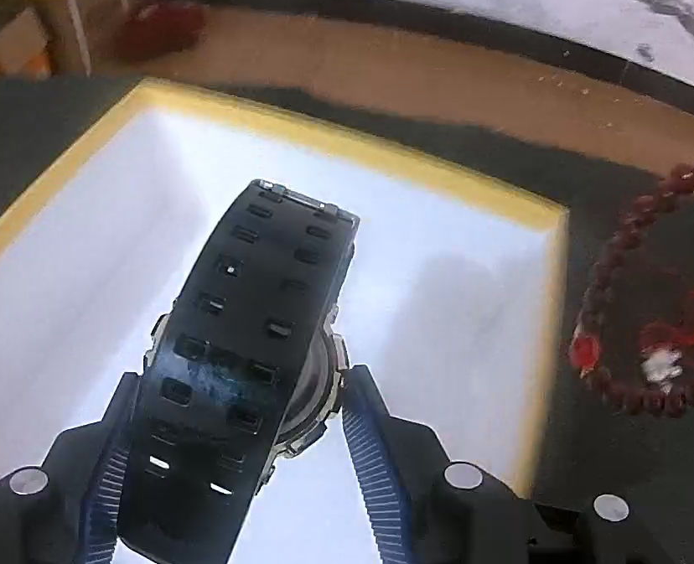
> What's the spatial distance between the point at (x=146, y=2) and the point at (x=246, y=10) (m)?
0.331 m
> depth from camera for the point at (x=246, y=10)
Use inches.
57.8 in, roughly.
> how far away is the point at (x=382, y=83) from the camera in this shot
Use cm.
Maybe 128.6 cm.
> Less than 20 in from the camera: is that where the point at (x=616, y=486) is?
yes
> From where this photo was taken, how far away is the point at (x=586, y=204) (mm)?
I'd say 418 mm.
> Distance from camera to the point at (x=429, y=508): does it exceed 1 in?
yes
